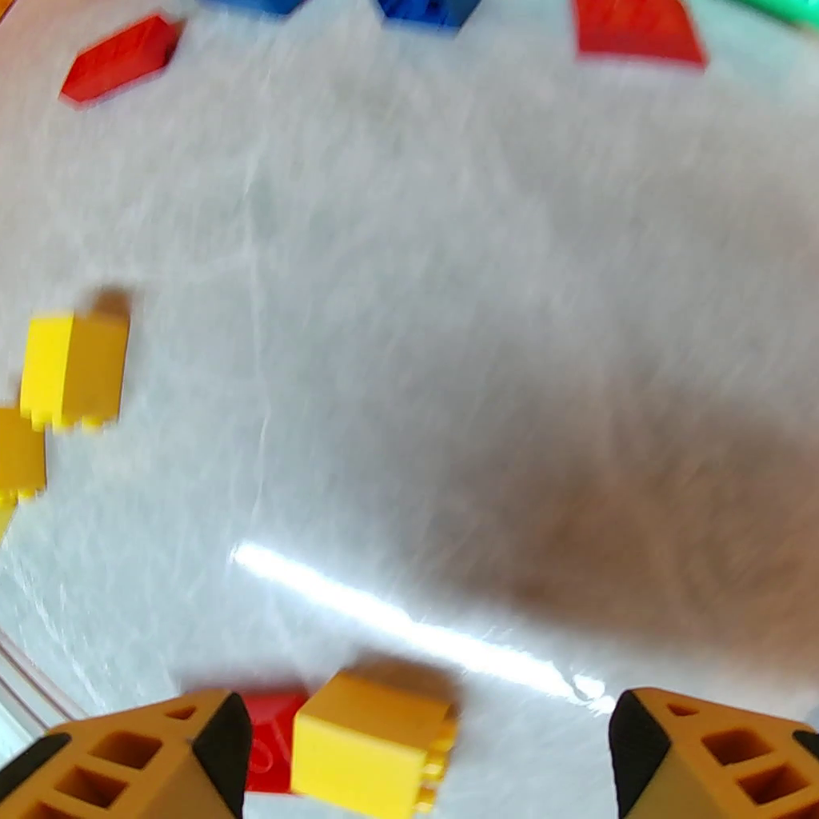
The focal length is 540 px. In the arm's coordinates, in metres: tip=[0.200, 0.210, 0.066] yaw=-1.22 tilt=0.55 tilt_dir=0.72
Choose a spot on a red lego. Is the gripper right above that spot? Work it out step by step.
Red lego: at (140, 49)
Spot straight below the gripper: (470, 612)
Gap right in the picture ≈ -0.136 m
Gap up in the picture ≈ 0.230 m
Picture right, in the arm's axes = (cos(yaw), sin(yaw)) = (cos(-1.22), sin(-1.22)) = (0.344, -0.939)
Picture up, in the arm's axes = (-sin(yaw), cos(yaw)) = (0.939, 0.344)
Move = gap right * picture right + gap up * picture up = -0.136 * (0.344, -0.939) + 0.230 * (0.939, 0.344) = (0.169, 0.207) m
Goal = tip + move = (0.200, 0.210) + (0.169, 0.207) = (0.369, 0.417) m
Length of the move = sqrt(0.169^2 + 0.207^2) = 0.267 m
Lined up (within 0.02 m)? 0.267 >= 0.02, so no
